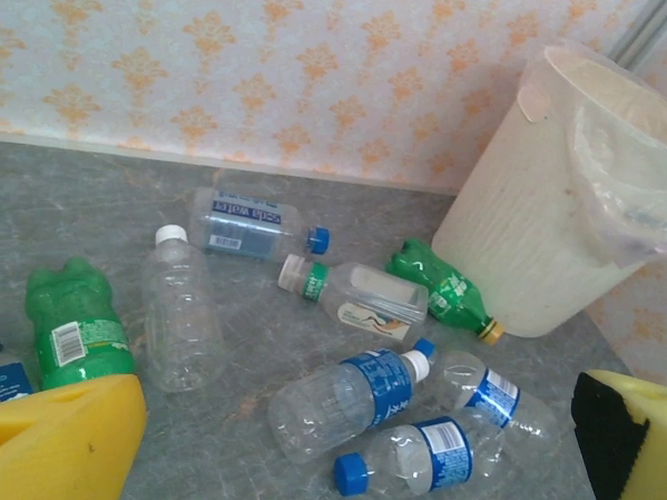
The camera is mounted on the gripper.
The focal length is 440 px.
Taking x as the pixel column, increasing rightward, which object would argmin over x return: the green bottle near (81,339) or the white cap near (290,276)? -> the green bottle
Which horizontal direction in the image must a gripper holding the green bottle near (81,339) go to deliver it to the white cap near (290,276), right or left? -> right
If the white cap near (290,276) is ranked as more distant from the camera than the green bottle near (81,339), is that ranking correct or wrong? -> correct
